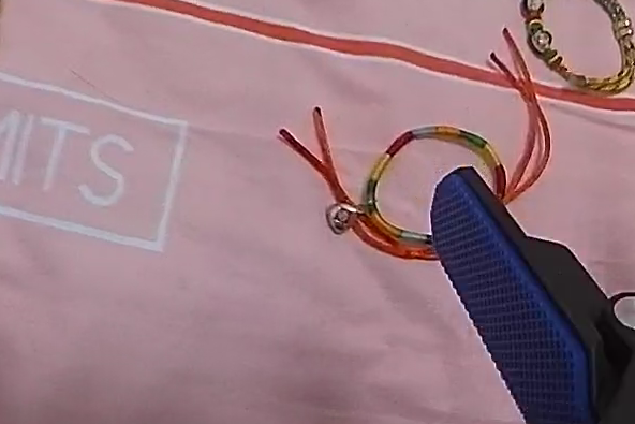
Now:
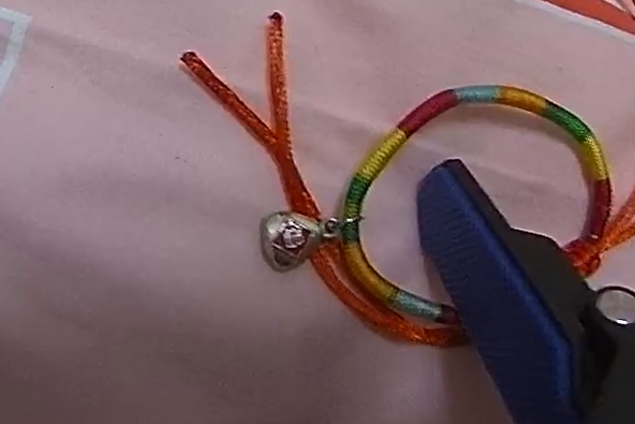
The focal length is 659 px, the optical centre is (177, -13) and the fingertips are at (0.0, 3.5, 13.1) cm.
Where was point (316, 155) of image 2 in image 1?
[347, 172]
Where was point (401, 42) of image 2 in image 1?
[384, 107]
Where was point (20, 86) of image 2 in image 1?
[189, 159]
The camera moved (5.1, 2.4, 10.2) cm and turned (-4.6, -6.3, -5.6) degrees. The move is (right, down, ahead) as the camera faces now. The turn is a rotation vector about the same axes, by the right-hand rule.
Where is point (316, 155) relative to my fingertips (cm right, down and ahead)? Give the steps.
In image 1: (347, 172)
Lens distortion: noticeable, but triangulation still works here
Without the rotation = (347, 172) rotated by (4.6, 6.3, 5.6) degrees = (406, 141)
Parallax in x = 406 - 316 = 90 px
Pixels from centre = 406 - 177 = 229 px
Depth = (focal length * move right - pixels from centre * move ahead) / parallax = (659 * 5.1 - 229 * 10.2) / 90 = (3360.9 - 2335.8) / 90 = 1025.1 / 90 = 11.4 cm
Right of the camera ≈ 2.5 cm
Down from the camera ≈ 3.0 cm
From the fingertips = (right, down, depth) - fingertips = (2.5, 3.0, 11.4) - (0.0, 3.5, 13.1) = (2.5, -0.5, -1.7) cm
Between the fingers? maybe
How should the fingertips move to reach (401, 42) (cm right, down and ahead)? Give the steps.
In image 1: (384, 107)
Lens distortion: too large to triangulate
Depth by eye ≈ 11.4 cm
Right of the camera ≈ 4.1 cm
Down from the camera ≈ 1.0 cm
From the fingertips = (right, down, depth) - fingertips = (4.1, 1.0, 11.4) - (0.0, 3.5, 13.1) = (4.1, -2.5, -1.7) cm
Between the fingers? no
